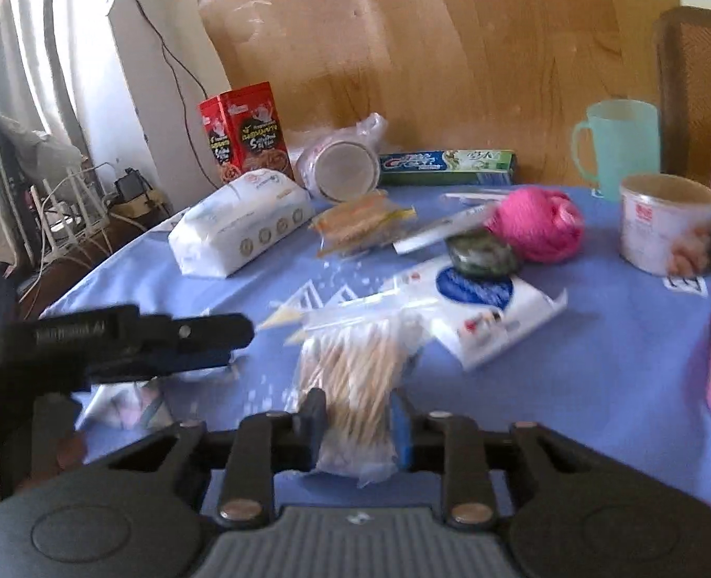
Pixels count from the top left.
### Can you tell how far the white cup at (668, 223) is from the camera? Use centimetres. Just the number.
19.2

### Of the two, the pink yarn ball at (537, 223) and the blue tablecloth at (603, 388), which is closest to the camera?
blue tablecloth

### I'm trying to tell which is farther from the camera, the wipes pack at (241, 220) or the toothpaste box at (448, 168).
toothpaste box

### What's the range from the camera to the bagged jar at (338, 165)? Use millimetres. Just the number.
465

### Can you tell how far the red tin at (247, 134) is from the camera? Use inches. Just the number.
19.6

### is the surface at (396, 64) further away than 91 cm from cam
no

